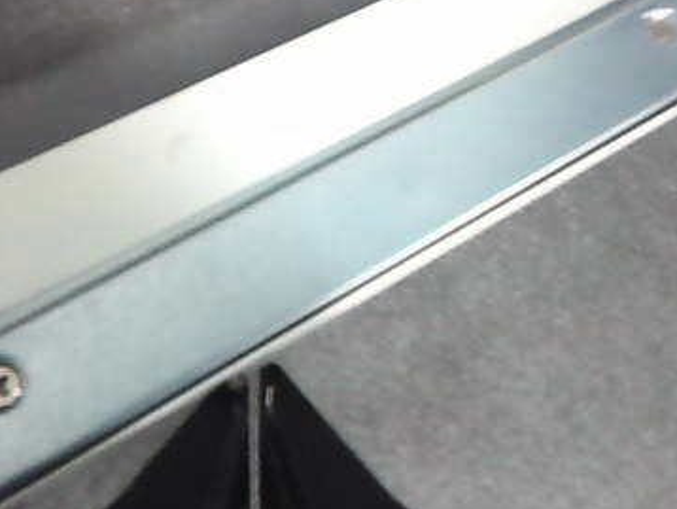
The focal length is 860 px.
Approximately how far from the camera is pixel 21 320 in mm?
112

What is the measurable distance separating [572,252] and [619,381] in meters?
0.030

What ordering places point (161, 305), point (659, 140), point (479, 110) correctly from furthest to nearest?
point (659, 140), point (479, 110), point (161, 305)

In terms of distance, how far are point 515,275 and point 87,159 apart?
0.108 m

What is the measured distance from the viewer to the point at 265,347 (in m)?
0.117

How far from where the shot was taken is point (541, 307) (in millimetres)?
201

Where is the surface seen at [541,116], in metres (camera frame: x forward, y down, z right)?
(0.140, -0.022, 0.032)

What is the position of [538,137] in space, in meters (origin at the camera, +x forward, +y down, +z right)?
(0.138, -0.019, 0.031)

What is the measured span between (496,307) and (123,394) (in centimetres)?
10.7

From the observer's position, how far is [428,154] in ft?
0.436

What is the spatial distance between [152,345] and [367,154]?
1.72 inches

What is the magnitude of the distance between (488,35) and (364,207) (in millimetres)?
45

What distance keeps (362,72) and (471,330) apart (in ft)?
0.241

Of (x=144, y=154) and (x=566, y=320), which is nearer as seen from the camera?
(x=144, y=154)

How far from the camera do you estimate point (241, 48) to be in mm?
183

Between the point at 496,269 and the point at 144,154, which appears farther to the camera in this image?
the point at 496,269

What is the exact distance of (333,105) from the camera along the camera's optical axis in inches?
5.47

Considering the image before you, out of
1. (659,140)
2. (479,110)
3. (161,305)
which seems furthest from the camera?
(659,140)

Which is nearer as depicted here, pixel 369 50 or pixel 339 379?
pixel 369 50

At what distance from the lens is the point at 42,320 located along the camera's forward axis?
11.0 centimetres

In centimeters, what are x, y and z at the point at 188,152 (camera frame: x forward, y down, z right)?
(13.0, -1.6, -2.3)

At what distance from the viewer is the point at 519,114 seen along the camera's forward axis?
0.139 metres

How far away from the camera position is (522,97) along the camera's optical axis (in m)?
0.140
